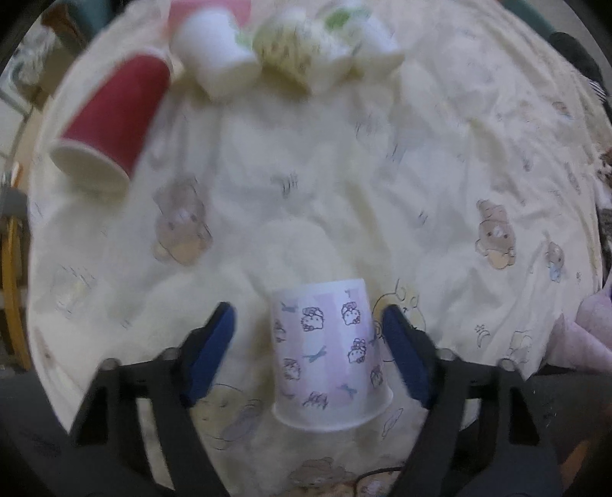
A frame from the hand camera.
1. How far from the camera would you say the surface at (364, 379) is?
About 94 mm
2. Give me the depth of the surface at (324, 238).
About 167 mm
3. What's the z-distance of the surface at (342, 265) from the camera?
About 163 mm
4. Can you estimate how far the surface at (145, 274) is from the surface at (342, 265)?
About 151 mm
5. Hey, which is nearer the camera, the surface at (144, 304) or the surface at (209, 411)?
The surface at (209, 411)
6. What depth would a depth sensor at the camera report for the surface at (247, 364)?
About 137 mm
7. At what distance from the camera does the surface at (145, 274) appear?
About 151 mm
8. What is the direct line distance between the surface at (324, 238) and the surface at (247, 364)?
About 102 mm
